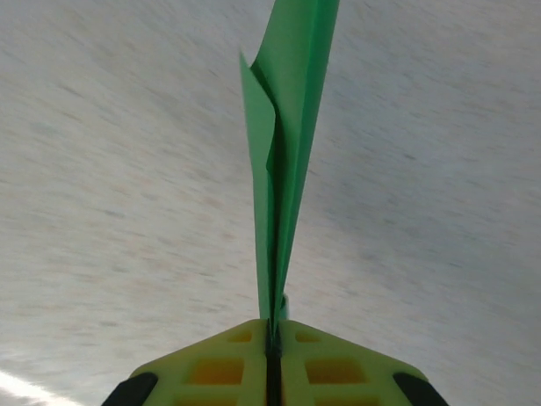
Say the depth of the bright green paper plane at pixel (x=284, y=144). I need it in millimeters. Answer in JSON. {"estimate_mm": 108}
Based on this photo, what's the distance between point (x=276, y=310) and the bright green paper plane at pixel (x=284, y=144)? I need it in millimeters. Answer in JSON. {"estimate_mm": 51}
Please determine how far apart point (x=93, y=152) and point (x=185, y=314) are. I need it in millimeters. Answer in JSON. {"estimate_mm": 131}
Checking: how far is point (x=185, y=314) from my camera right now? I need it in millimeters. Answer in JSON. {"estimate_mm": 243}
